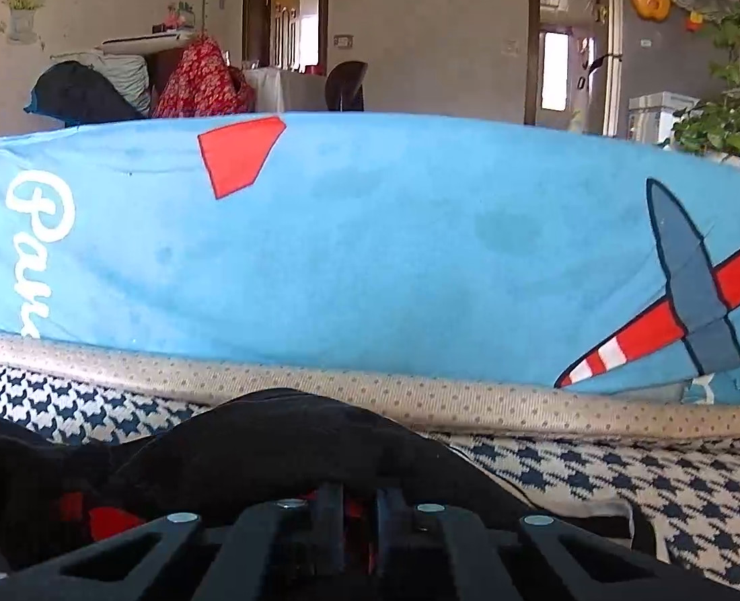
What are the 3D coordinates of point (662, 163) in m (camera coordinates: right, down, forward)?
(0.191, -0.095, 0.281)

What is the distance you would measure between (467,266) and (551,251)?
0.173 feet

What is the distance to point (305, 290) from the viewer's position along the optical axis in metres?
0.312

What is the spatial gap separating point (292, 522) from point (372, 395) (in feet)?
0.659

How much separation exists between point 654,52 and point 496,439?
2112 millimetres

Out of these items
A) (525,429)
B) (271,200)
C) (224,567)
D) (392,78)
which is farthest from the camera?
(392,78)

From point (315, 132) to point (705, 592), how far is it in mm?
313

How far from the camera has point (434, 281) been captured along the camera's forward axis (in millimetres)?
300

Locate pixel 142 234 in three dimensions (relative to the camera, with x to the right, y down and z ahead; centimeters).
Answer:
(-15.8, -5.0, 32.5)

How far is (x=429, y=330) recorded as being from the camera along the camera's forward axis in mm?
302

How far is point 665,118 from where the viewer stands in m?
1.264

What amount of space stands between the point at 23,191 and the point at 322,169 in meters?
0.257

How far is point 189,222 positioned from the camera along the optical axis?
1.049 ft

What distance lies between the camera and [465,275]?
0.975 ft

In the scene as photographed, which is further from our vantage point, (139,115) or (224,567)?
(139,115)

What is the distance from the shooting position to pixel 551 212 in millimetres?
288

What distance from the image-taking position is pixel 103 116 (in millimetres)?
1731

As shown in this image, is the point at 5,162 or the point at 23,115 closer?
the point at 5,162

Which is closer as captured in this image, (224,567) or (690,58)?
(224,567)

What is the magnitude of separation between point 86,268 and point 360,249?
20.8cm

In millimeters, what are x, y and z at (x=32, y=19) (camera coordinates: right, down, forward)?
(-1520, -1377, 1661)

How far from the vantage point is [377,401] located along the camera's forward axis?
0.284m

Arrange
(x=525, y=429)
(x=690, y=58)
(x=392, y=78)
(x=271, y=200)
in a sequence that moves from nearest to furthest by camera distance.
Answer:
(x=525, y=429) → (x=271, y=200) → (x=690, y=58) → (x=392, y=78)
